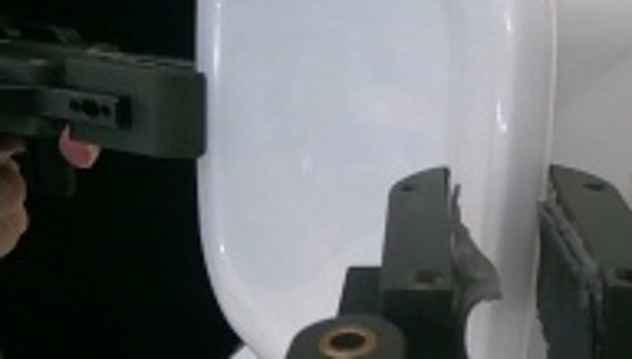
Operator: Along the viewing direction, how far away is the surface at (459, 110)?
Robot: about 11.0 centimeters
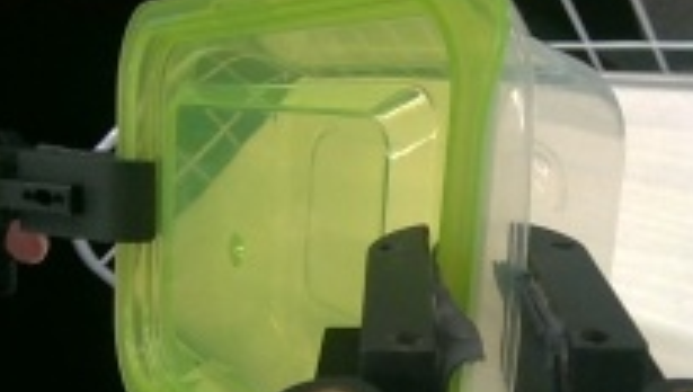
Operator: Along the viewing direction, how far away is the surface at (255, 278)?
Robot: about 20.0 centimeters
